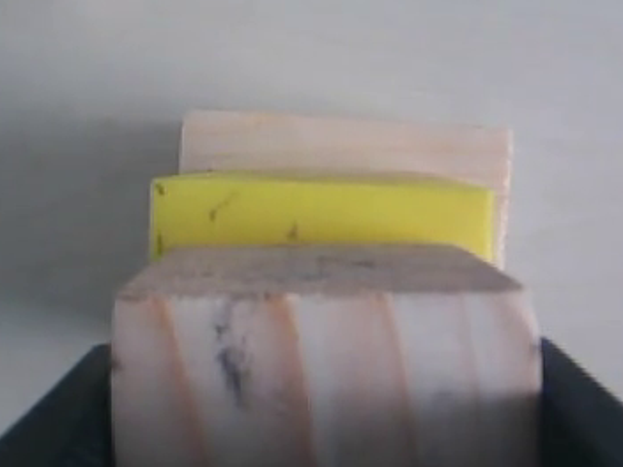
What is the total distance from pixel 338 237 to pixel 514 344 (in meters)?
0.054

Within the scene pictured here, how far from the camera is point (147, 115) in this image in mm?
291

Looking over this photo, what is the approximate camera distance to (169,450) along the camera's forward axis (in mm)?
88

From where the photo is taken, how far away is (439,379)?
103mm

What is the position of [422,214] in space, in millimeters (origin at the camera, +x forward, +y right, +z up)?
(151, 19, 3)

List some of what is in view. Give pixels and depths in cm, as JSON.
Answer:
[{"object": "medium cube", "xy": [326, 446], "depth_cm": 10.0}, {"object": "yellow cube", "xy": [317, 218], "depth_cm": 15.1}]

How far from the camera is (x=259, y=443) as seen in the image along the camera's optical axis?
0.329 ft

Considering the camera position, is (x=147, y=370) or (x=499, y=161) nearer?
(x=147, y=370)

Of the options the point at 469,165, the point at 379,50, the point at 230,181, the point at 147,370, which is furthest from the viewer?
the point at 379,50

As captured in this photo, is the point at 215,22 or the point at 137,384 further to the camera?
the point at 215,22

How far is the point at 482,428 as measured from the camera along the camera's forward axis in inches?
3.68

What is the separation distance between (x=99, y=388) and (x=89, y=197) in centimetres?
19.9

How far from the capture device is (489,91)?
284 millimetres

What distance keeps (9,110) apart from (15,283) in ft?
0.193

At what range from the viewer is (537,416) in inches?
4.01

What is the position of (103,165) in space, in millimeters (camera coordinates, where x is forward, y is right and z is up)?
(293, -70, 23)

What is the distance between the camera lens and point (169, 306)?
10.0 cm

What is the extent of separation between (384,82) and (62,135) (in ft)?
0.360
